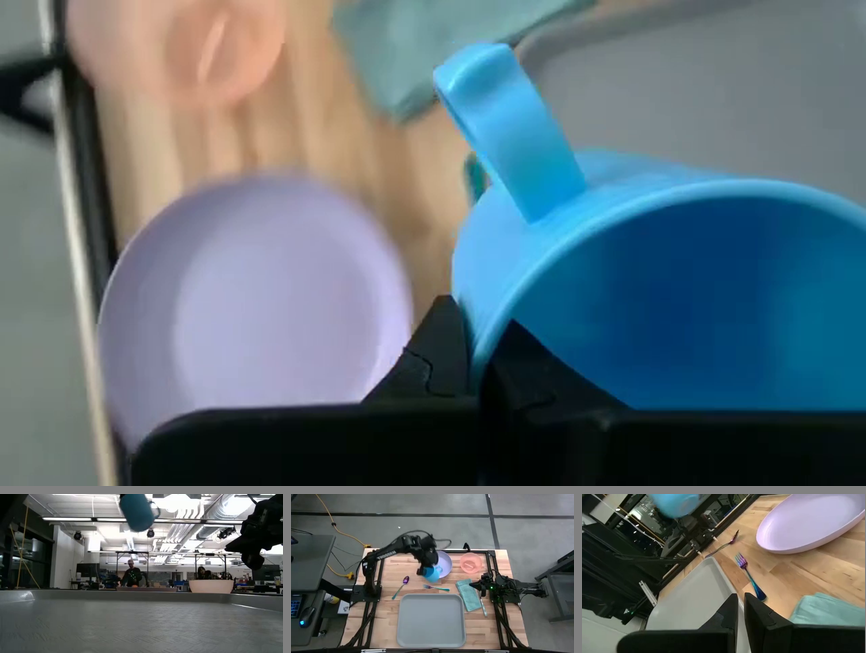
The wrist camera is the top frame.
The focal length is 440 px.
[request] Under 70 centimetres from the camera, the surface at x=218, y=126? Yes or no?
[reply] yes
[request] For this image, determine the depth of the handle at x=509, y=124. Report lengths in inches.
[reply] about 3.0 inches
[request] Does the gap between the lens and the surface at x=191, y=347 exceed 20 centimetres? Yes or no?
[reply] yes
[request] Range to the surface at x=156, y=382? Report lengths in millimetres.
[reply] about 363 millimetres
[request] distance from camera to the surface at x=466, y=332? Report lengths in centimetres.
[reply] about 8.6 centimetres
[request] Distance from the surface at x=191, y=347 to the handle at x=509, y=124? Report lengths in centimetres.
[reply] about 38.9 centimetres
